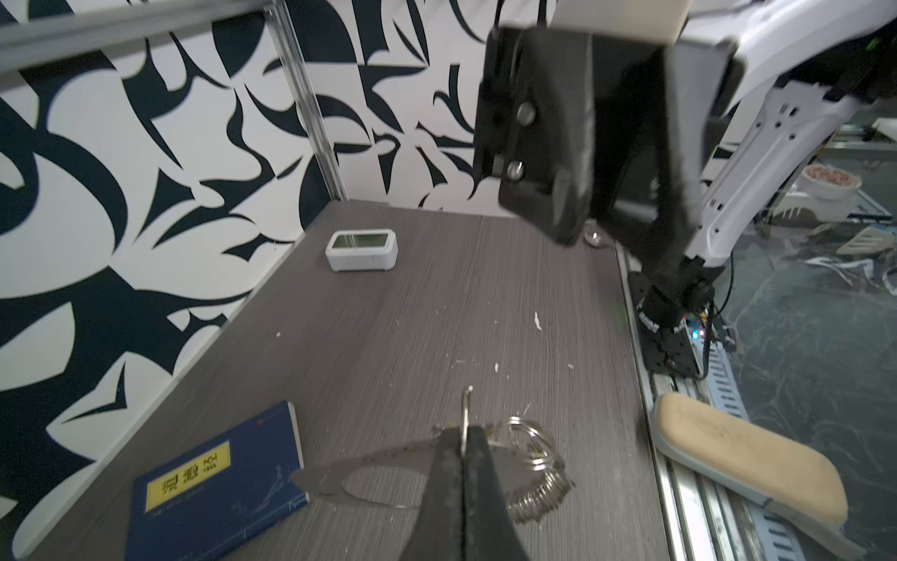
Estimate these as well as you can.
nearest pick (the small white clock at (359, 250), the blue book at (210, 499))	blue book
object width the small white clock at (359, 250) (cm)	8.2
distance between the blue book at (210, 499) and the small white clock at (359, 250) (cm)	40.2
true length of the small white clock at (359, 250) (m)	0.146
